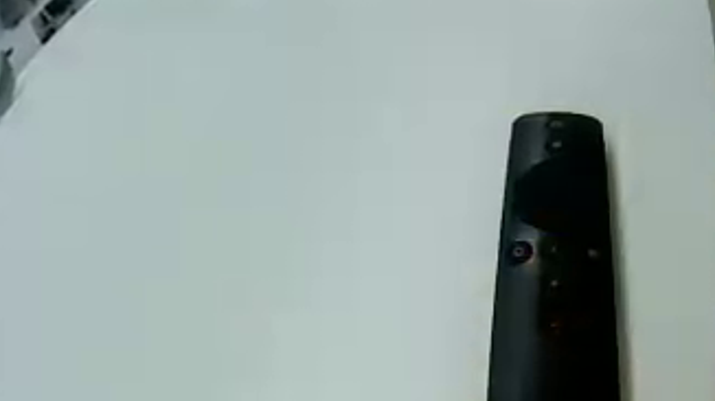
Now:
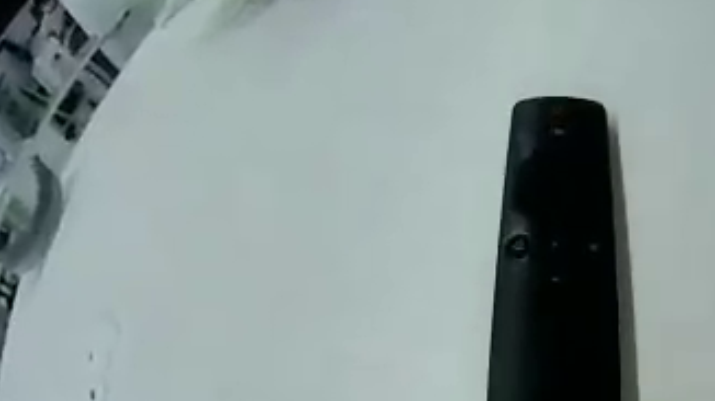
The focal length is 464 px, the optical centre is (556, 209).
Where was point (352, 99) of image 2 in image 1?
[181, 63]
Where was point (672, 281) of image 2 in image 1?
[230, 205]
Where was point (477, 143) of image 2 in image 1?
[210, 103]
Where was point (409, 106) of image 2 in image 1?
[200, 73]
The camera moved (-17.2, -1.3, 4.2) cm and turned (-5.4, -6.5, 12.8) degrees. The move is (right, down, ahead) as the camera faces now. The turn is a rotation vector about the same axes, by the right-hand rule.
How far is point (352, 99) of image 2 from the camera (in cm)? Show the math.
Same point in image 1: (181, 63)
Lens distortion: too large to triangulate
Estimated depth ~ 25.3 cm
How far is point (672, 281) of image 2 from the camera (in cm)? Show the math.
Same point in image 1: (230, 205)
Lens distortion: too large to triangulate
Estimated depth ~ 15.5 cm
